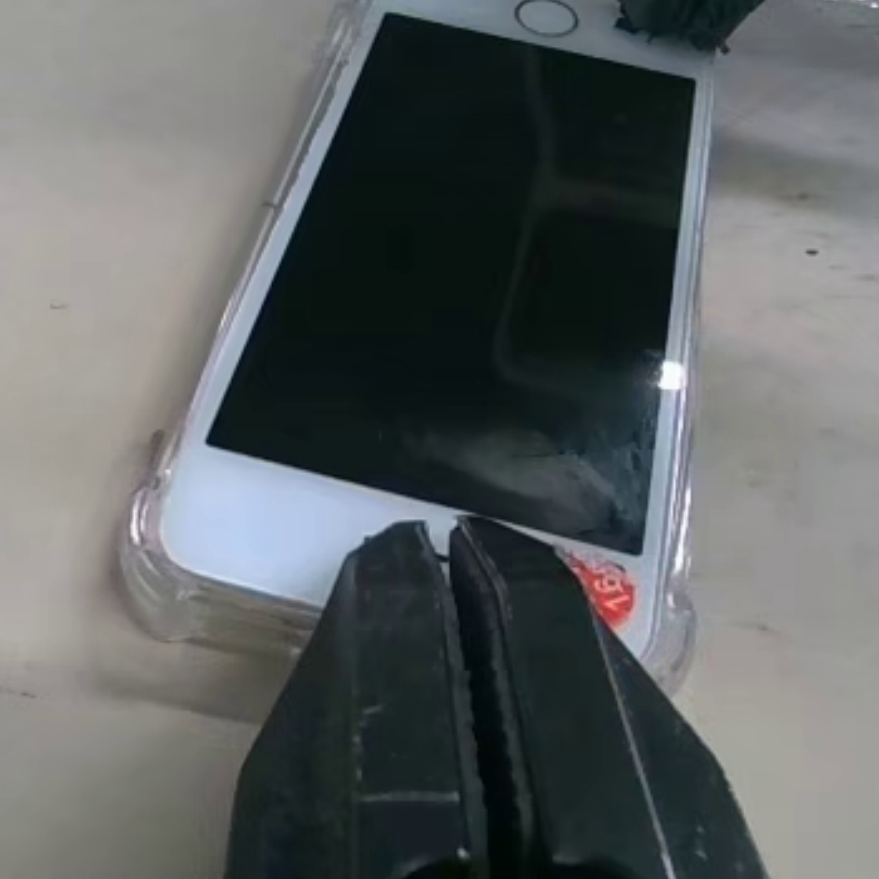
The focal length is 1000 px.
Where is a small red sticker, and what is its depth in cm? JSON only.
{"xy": [611, 586], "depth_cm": 10.7}
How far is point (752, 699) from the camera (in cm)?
11.0
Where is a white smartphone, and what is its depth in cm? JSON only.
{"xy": [455, 340], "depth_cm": 12.6}
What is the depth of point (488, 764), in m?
0.065
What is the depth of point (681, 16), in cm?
16.0
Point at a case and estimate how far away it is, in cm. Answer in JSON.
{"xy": [177, 603], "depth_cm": 10.7}
